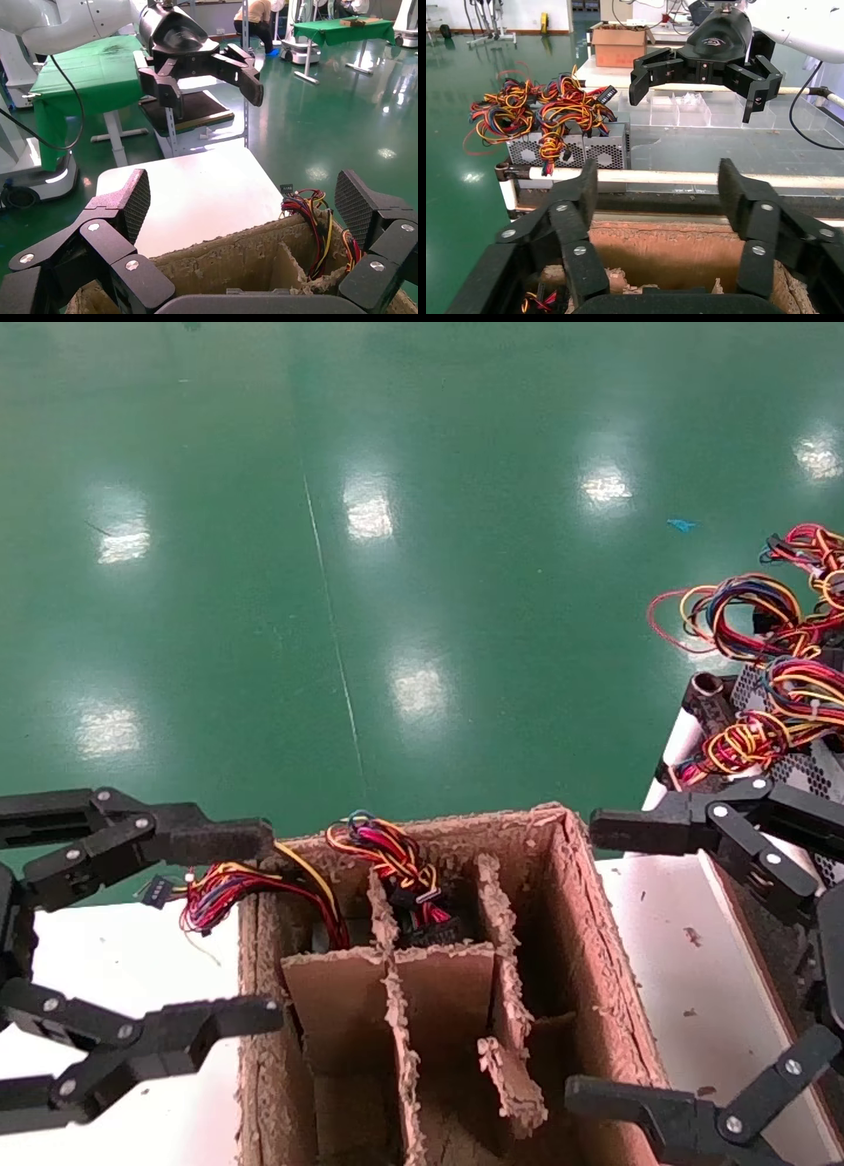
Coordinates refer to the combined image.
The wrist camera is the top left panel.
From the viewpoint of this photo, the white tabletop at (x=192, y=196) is 36.5 inches away.
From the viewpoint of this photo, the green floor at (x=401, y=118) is 107.3 inches away.
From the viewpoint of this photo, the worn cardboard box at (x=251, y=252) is 17.8 inches away.
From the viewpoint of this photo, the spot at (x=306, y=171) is 83.2 inches away.
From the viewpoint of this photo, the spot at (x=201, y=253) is 16.5 inches away.
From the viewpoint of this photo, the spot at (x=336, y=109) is 116.6 inches away.
